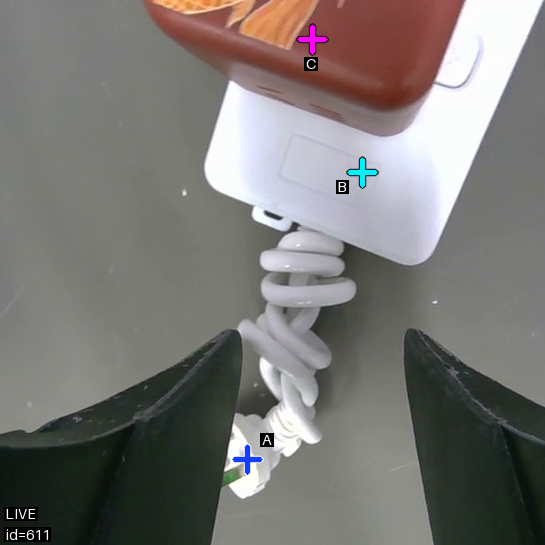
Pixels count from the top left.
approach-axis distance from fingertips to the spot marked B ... 1.3in
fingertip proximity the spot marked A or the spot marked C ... The spot marked A
